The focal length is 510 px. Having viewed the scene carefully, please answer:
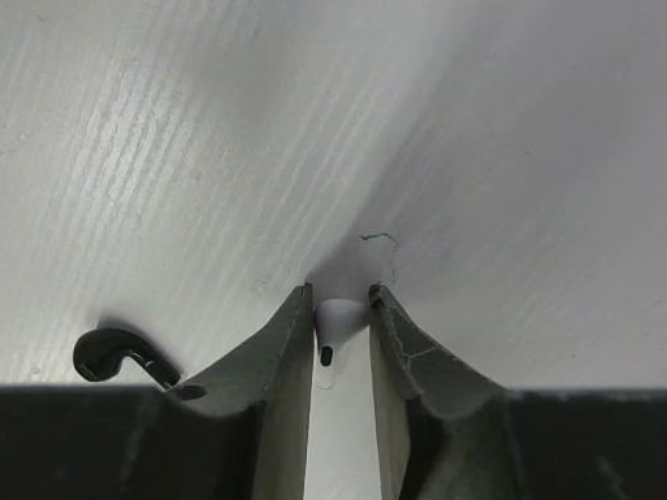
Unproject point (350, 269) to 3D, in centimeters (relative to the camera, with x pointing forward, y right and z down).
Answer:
(14.8, 0.5, 0.6)

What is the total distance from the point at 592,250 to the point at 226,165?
4.14 inches

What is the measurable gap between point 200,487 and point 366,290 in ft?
0.37

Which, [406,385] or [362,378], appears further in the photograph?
[362,378]

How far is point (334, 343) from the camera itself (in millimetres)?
152

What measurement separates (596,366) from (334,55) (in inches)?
4.84

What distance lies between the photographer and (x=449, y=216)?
140 mm

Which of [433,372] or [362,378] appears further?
[362,378]

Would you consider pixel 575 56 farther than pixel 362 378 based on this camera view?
No

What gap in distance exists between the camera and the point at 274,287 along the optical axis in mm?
152

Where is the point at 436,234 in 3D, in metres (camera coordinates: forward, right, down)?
(0.142, 0.029, -0.004)

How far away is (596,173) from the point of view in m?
0.13

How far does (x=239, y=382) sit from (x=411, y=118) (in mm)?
82

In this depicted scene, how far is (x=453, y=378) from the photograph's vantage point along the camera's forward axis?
81mm

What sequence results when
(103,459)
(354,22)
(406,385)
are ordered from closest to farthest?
(103,459), (406,385), (354,22)

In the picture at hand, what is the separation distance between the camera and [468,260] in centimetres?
14.5

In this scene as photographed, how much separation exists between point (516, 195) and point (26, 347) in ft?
0.52

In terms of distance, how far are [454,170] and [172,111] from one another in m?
0.08

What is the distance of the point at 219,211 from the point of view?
0.14 meters

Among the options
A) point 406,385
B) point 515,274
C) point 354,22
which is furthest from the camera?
point 515,274

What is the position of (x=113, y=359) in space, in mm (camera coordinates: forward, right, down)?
(155, -66, 33)

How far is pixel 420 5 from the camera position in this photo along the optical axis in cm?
12.0

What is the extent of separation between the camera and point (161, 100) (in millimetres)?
131
